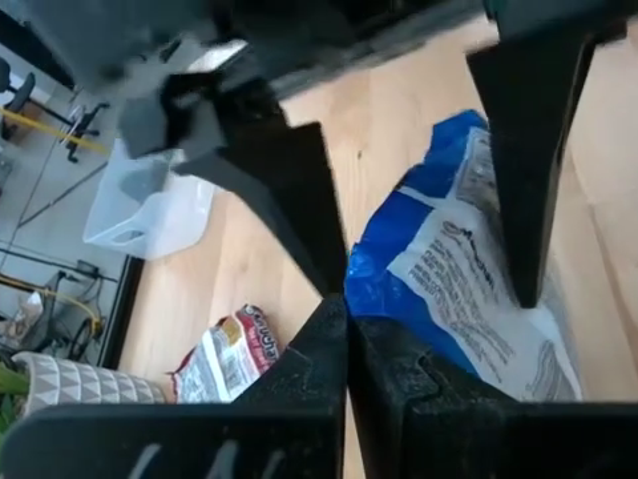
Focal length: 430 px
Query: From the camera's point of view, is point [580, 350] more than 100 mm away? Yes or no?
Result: yes
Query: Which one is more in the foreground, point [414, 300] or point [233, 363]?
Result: point [414, 300]
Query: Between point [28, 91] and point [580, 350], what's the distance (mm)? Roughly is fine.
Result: 5183 mm
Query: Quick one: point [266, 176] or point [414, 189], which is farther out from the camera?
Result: point [266, 176]
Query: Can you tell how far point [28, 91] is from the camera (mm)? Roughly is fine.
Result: 4161 mm
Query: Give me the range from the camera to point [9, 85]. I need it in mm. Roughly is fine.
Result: 4107 mm
